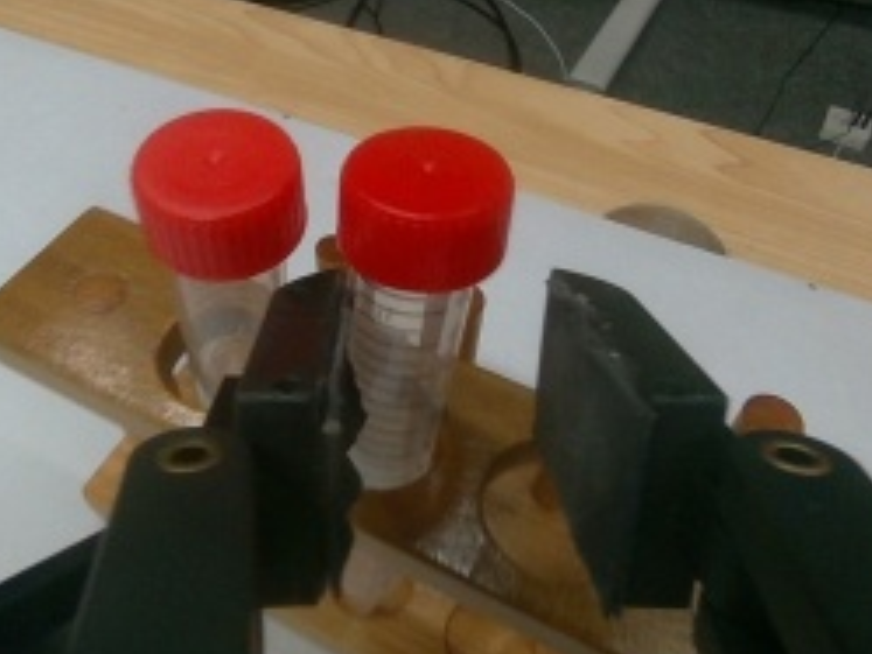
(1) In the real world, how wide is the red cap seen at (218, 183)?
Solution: Around 2.0 cm
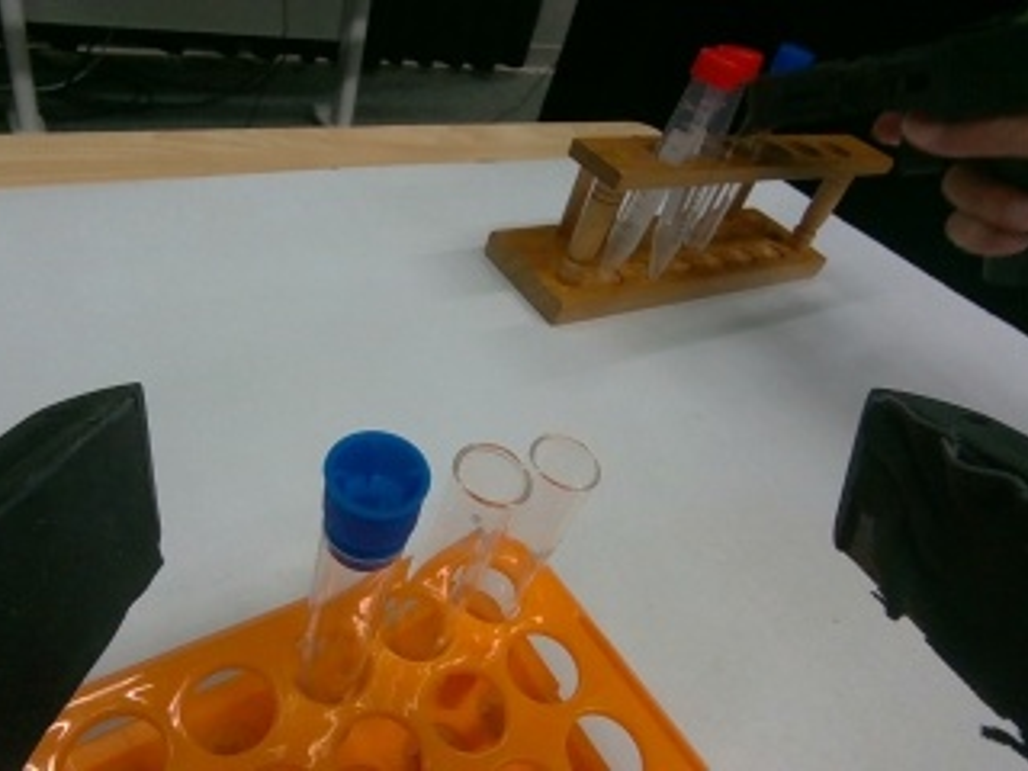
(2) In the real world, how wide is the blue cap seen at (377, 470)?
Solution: Around 1.4 cm
